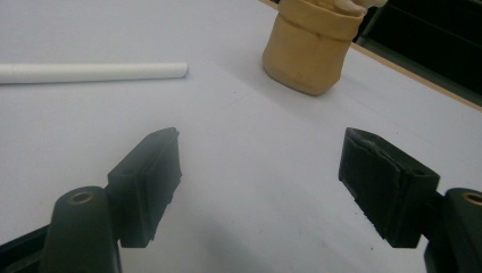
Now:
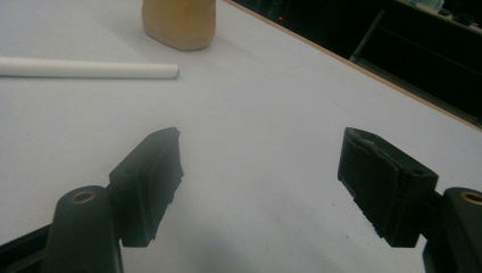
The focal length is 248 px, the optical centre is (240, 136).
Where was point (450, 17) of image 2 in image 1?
out of view
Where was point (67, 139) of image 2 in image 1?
[77, 153]
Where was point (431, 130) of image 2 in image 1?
[453, 123]
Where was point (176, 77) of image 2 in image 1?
[185, 76]
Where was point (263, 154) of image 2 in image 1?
[281, 160]
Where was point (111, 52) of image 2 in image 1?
[116, 51]
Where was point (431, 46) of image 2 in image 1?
[445, 24]
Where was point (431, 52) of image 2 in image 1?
[445, 32]
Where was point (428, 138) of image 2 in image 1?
[450, 132]
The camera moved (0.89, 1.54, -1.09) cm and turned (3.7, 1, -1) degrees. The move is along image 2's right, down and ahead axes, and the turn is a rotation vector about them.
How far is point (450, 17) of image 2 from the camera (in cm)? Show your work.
Match in image 1: out of view, so can't triangulate
Depth: about 102.2 cm
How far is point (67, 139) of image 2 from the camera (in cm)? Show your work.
Match in image 1: (77, 153)
Lens distortion: small
Without the rotation = (77, 153) rotated by (-3.7, -1, 1) degrees = (69, 167)
Shift in y = 167 - 139 = 28 px
Pixels from centre = 167 - 136 = 31 px
Depth = (focal length * move down - pixels from centre * move ahead) / shift = (248 * 1.54 - 31 * (-1.09)) / 28 = (381.92 - (-33.79)) / 28 = 415.71 / 28 = 14.8 cm
